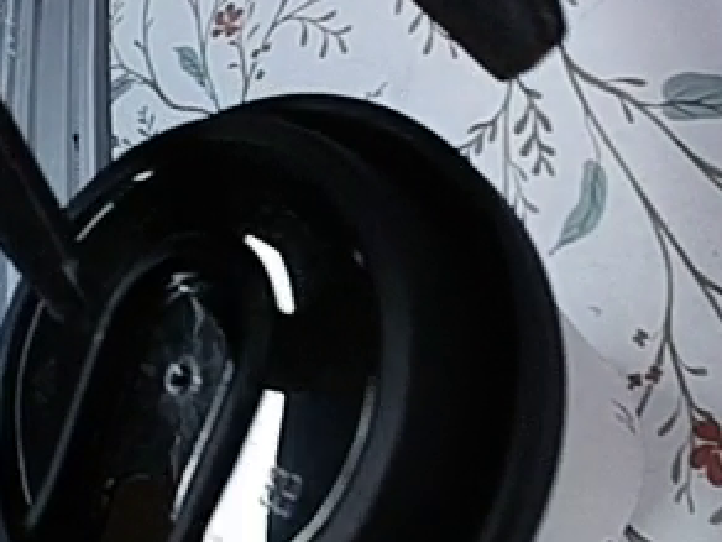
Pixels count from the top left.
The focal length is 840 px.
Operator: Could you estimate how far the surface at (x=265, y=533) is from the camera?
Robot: 8.8 cm.
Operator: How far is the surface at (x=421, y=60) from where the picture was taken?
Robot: 25.7 cm.
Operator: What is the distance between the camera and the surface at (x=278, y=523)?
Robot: 8.8 cm.
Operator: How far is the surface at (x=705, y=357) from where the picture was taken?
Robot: 18.7 cm.
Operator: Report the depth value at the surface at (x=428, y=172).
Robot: 10.3 cm.
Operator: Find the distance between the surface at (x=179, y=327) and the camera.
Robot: 10.5 cm.
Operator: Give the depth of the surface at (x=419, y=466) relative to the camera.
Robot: 8.5 cm.
